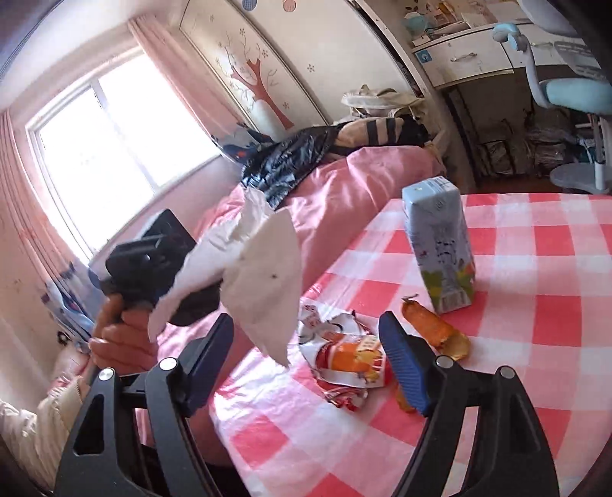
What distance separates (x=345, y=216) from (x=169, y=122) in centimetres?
167.0

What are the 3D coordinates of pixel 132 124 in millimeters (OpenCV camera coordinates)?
(-1279, -974, 1171)

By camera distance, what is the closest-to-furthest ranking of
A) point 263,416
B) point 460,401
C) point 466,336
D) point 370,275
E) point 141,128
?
point 460,401, point 466,336, point 263,416, point 370,275, point 141,128

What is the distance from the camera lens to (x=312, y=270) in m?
0.408

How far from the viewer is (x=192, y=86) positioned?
3.961 feet

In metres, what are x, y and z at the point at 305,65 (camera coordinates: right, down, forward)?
(-0.005, -1.103, 1.023)

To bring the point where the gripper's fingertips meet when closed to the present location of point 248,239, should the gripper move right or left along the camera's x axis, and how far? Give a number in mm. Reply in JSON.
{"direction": "left", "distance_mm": 36}

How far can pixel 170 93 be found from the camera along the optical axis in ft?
4.160

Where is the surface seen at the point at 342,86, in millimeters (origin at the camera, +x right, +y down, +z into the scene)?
(194, -909, 1010)

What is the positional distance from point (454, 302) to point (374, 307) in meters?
0.103

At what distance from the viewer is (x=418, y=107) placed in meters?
0.763

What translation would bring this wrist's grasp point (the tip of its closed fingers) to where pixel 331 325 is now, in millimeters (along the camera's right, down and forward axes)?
(30, 48, 153)

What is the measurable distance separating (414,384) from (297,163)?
0.846 metres

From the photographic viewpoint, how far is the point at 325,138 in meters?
0.742

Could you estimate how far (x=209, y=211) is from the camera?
140.5cm

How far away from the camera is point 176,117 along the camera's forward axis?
52.98 inches

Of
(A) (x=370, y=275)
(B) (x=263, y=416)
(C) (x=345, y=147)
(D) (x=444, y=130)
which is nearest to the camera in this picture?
(B) (x=263, y=416)

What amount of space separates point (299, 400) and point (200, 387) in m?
0.186

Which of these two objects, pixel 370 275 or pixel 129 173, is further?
pixel 129 173

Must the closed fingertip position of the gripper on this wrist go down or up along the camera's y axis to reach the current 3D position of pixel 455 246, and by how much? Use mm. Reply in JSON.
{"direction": "up", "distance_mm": 46}

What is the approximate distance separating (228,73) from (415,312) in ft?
6.516

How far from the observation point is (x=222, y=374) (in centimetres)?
31.4

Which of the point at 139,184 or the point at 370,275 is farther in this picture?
the point at 139,184

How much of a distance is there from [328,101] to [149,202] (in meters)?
1.298

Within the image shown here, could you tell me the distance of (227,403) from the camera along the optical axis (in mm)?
259

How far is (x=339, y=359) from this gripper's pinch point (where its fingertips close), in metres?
0.114

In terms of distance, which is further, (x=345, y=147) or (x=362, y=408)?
(x=345, y=147)
